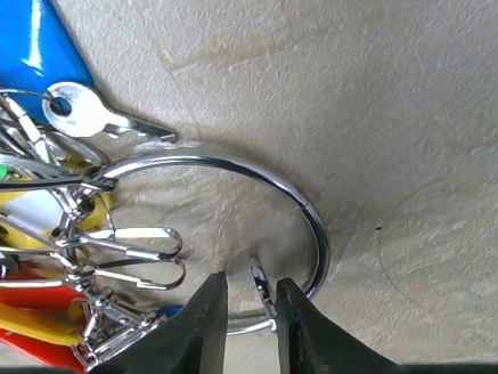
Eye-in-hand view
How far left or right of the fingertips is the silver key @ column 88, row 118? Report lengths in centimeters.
4.0 centimeters left
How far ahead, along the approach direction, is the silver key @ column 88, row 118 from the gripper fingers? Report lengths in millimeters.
Approx. 13 millimeters
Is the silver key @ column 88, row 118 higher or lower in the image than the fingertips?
Higher
